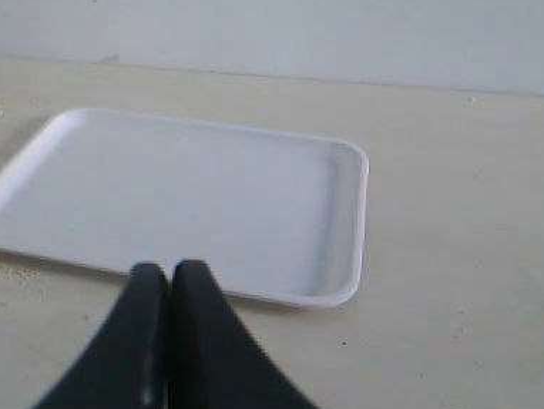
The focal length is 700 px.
(1) Is the tray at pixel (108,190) further left than the gripper is?
A. Yes
B. No
Solution: A
(2) What's the approach distance from the fingertips to the tray?
A. 37.1 cm
B. 25.1 cm
C. 17.0 cm
Solution: A
